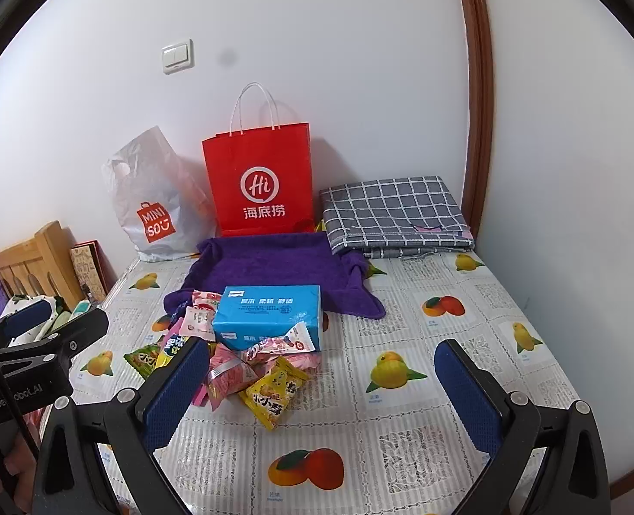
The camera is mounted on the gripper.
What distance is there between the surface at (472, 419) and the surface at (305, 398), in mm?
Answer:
277 mm.
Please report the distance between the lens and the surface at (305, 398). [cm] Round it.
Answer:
31 cm.
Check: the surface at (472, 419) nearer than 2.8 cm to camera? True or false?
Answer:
False.
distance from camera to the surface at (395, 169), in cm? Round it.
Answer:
68 cm.
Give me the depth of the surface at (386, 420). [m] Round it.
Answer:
0.27 m.
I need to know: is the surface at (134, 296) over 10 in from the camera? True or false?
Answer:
True.
